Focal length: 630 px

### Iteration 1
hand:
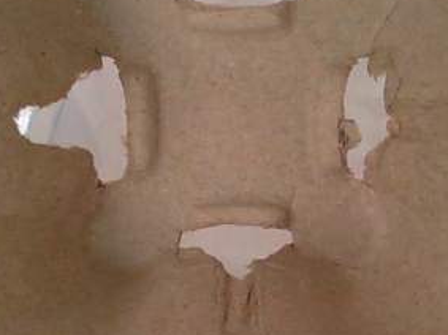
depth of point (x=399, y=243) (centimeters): 10

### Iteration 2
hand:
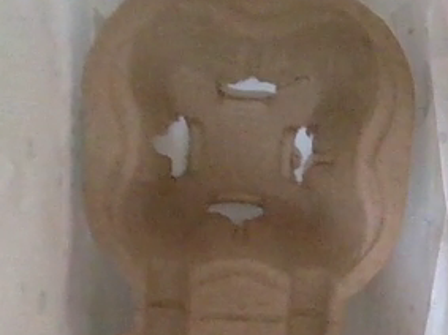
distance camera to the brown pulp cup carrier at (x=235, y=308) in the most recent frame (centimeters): 20
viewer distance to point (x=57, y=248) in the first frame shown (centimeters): 10
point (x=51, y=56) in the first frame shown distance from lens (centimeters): 10
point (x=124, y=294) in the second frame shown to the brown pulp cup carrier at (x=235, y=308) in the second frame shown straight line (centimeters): 5
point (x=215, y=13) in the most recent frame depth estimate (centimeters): 20
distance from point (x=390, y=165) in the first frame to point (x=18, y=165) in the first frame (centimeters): 6
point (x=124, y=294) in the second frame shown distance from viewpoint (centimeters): 24
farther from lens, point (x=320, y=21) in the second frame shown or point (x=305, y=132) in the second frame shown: point (x=305, y=132) in the second frame shown
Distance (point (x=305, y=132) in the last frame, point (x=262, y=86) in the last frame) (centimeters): 2
